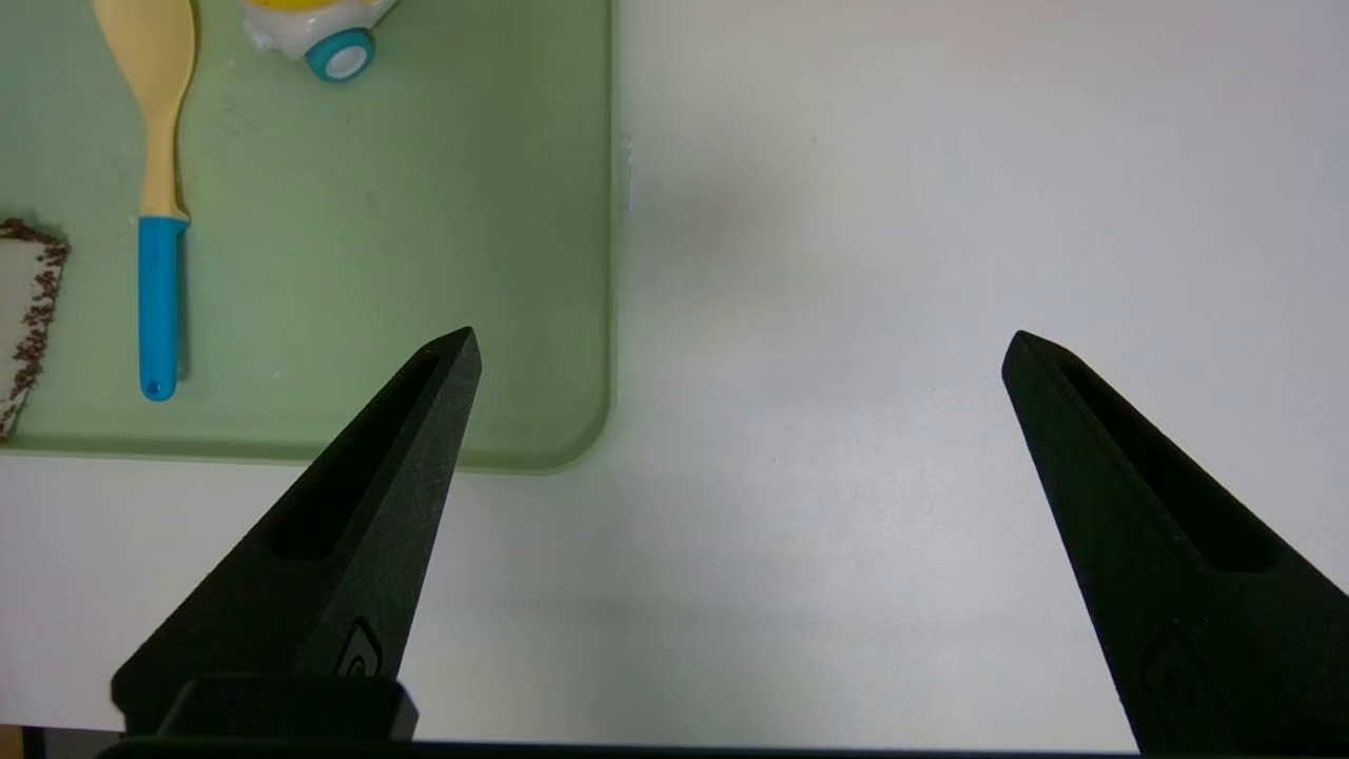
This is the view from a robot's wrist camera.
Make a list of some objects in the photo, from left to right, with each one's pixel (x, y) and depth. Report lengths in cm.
white and brown object: [32, 261]; 28.7 cm
spatula with blue handle: [152, 42]; 28.0 cm
green tray: [336, 232]; 29.2 cm

